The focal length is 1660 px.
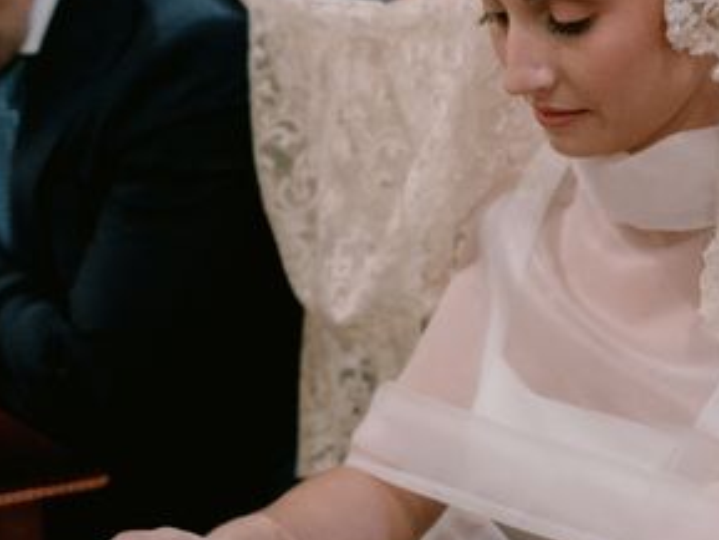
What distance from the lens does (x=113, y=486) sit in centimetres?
210

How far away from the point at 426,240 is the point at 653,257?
1.40 feet

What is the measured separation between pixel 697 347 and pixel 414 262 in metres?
0.53

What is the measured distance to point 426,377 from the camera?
1.74 meters

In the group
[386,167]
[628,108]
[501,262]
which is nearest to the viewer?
[628,108]

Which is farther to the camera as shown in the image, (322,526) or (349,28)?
(349,28)

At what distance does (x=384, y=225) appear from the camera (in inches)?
84.8

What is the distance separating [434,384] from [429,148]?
0.32 metres

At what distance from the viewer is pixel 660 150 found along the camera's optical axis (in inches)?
58.7

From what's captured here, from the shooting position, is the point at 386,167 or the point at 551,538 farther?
the point at 386,167

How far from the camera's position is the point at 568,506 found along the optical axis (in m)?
1.52

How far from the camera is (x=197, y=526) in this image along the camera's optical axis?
2.21 meters

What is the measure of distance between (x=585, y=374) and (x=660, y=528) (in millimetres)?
215

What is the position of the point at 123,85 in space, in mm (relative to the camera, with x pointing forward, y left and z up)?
(2048, 295, 230)

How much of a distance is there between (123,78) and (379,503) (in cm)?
68

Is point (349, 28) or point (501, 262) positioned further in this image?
point (349, 28)

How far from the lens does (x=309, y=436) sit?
2.28 m

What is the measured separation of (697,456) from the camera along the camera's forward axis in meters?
1.48

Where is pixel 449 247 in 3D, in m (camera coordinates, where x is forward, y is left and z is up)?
(1.94, -0.10, 0.03)

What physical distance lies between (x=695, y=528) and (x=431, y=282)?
0.65 meters

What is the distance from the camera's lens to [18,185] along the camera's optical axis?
214 cm

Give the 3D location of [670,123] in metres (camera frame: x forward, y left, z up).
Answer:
(1.50, -0.28, 0.13)

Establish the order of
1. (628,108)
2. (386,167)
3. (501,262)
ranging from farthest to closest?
(386,167)
(501,262)
(628,108)
